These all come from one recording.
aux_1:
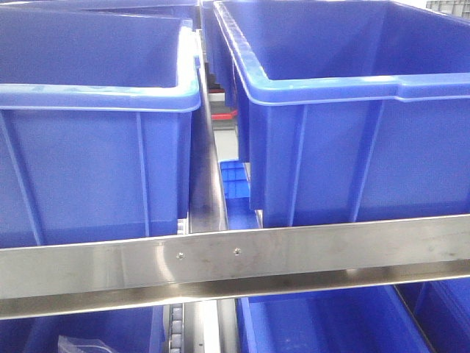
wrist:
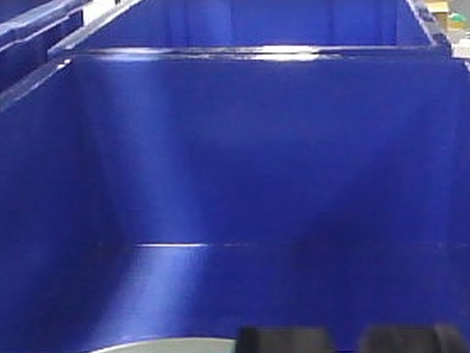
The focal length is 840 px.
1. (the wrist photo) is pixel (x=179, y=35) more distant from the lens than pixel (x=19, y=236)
yes
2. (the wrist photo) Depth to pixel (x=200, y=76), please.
Pixel (x=200, y=76) sits 0.699m from the camera.
